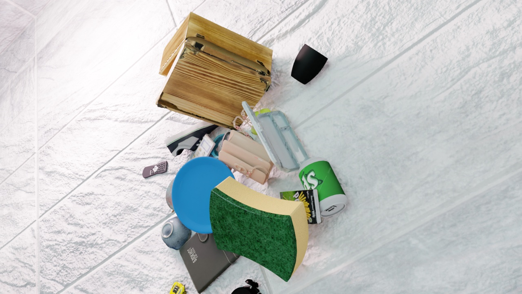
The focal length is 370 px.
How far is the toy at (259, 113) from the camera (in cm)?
114.5
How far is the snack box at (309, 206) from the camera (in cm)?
94.8
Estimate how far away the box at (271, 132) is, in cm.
101.6
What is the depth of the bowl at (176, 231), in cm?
119.5
